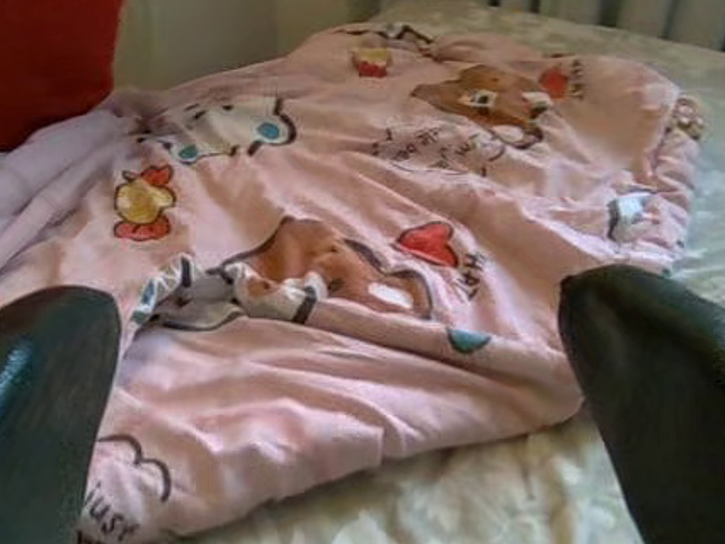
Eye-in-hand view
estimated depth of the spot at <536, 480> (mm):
453
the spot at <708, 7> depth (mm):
1222
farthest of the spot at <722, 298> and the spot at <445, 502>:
spot at <722, 298>
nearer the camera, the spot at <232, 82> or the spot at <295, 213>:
spot at <295, 213>
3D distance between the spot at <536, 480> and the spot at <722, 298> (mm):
313
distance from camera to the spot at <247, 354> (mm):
475
